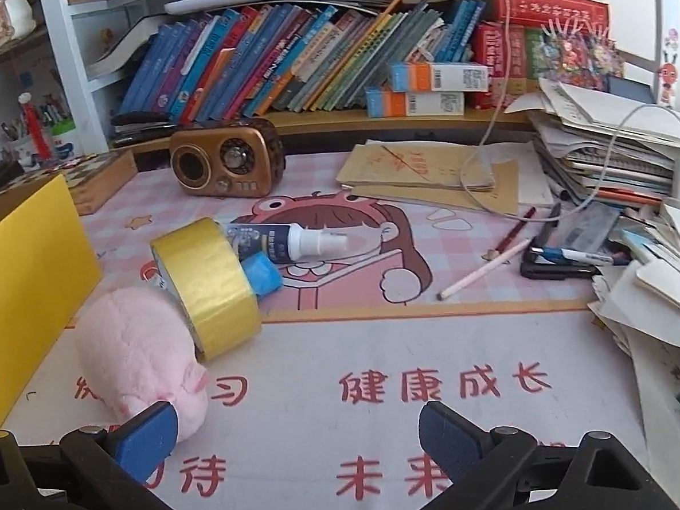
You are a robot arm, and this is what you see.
Question: If you measured both the yellow tape roll and the brown radio, which would turn out narrower?
Answer: the yellow tape roll

Question: Camera stays still; the brown radio moves. Right or left to be horizontally centred?
Answer: right

Question: Ignoring left and right, is the brown radio up or down from the yellow tape roll in the picture?
Answer: up

Question: Does the pink plush pig need to move down or up in the image so that it reaches the brown radio?
Answer: up

Question: So to get the pink plush pig to the brown radio, are we moving it closer to the camera or farther from the camera?
Answer: farther

Question: If the yellow tape roll is the reference, is the brown radio closer to the camera or farther away?
Answer: farther

